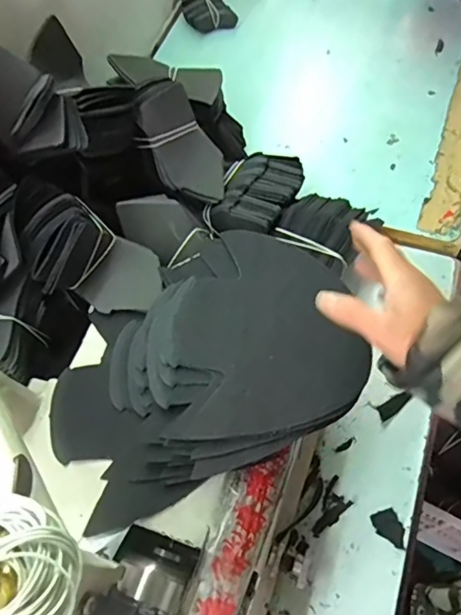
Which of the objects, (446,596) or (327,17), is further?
(327,17)

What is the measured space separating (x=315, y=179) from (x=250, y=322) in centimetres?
40.2

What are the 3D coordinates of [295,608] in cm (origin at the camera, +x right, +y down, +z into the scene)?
(6.5, 30.0, 48.7)

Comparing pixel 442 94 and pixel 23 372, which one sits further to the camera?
pixel 442 94

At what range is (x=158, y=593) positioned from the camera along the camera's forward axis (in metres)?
0.379

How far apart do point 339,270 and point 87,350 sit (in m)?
0.306

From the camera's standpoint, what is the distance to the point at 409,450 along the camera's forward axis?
556mm

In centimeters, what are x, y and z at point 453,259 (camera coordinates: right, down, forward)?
(29.2, -6.2, 67.1)

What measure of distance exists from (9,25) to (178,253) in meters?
0.355

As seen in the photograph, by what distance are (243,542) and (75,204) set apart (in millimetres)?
341

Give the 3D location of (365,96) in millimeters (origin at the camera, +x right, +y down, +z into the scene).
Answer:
(209, -323, 811)

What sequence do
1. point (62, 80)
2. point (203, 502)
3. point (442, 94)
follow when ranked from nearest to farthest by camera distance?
point (203, 502)
point (62, 80)
point (442, 94)

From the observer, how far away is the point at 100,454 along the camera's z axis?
431mm

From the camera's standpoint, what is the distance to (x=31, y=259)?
0.480 m

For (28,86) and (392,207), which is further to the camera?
(392,207)

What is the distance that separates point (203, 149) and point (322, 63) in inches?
12.95

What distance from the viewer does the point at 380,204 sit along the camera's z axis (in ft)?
2.365

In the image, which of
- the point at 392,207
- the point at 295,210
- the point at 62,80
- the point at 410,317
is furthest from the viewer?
the point at 392,207

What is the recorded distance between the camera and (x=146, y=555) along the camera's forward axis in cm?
39.9

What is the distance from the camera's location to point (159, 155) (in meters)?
0.606

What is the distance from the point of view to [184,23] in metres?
0.919

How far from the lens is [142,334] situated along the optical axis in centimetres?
46.3

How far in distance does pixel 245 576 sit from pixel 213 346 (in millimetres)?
183
